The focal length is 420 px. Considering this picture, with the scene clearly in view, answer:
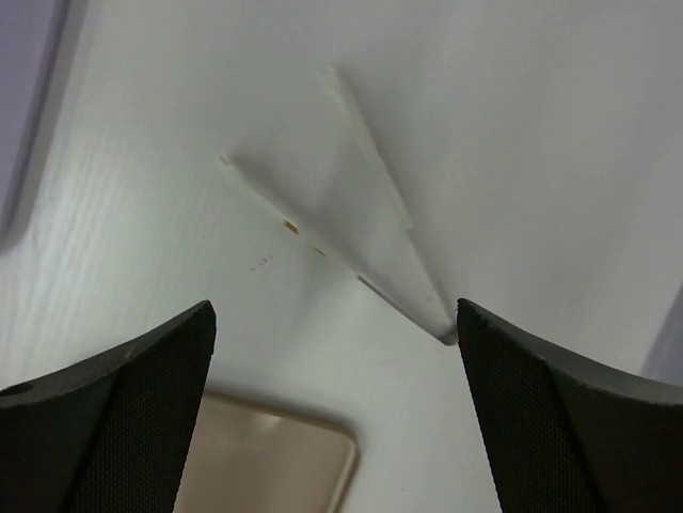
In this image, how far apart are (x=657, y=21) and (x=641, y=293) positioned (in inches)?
7.02

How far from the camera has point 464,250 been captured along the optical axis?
0.263 meters

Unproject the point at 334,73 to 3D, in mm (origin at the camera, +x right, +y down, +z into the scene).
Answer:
(-3, -101, 228)

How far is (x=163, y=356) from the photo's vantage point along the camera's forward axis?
0.107 meters

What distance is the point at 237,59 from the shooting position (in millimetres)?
218

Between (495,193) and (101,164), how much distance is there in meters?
0.226

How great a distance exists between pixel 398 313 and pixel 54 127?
0.214 metres

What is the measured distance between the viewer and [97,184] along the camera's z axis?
217mm

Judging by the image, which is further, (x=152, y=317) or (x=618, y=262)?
(x=618, y=262)

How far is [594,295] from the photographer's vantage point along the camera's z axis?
28.9 cm

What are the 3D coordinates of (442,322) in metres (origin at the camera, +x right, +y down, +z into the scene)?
(0.067, 0.042, 0.269)

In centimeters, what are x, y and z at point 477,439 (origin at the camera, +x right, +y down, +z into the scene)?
(9.7, 12.8, 29.2)

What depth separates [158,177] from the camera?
22.2 centimetres

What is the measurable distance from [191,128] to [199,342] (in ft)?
0.438

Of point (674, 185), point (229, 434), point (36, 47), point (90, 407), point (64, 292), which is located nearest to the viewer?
point (90, 407)

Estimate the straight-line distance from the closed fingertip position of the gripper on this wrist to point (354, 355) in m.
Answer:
0.121

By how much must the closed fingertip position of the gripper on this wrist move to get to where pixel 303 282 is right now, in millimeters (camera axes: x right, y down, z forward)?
(-19, -6, 98)

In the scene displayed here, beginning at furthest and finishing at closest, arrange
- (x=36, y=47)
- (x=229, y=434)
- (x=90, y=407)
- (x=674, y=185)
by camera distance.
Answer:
(x=674, y=185), (x=229, y=434), (x=36, y=47), (x=90, y=407)

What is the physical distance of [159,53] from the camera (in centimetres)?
21.1

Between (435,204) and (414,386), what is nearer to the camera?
(435,204)

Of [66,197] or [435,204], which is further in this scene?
[435,204]

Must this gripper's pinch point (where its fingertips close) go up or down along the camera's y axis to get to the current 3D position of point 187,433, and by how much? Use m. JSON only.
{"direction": "down", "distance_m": 0.031}

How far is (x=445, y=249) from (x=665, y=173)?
0.167 meters

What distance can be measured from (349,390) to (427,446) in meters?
0.073

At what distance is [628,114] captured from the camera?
26.9 cm

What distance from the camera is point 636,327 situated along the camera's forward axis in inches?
11.85

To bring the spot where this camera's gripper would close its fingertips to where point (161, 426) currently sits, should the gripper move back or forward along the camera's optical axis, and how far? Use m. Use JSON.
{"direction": "back", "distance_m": 0.044}
